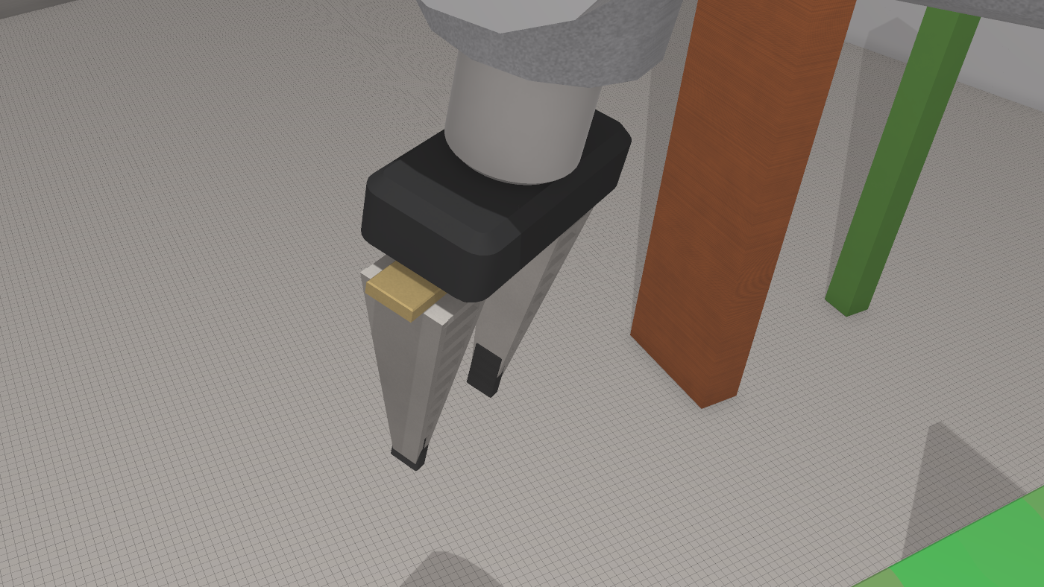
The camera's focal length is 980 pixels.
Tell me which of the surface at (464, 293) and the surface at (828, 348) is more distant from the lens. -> The surface at (828, 348)
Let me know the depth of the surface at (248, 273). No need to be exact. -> 7 ft
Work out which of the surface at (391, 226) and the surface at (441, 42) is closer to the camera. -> The surface at (391, 226)
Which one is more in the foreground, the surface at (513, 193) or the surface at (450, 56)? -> The surface at (513, 193)
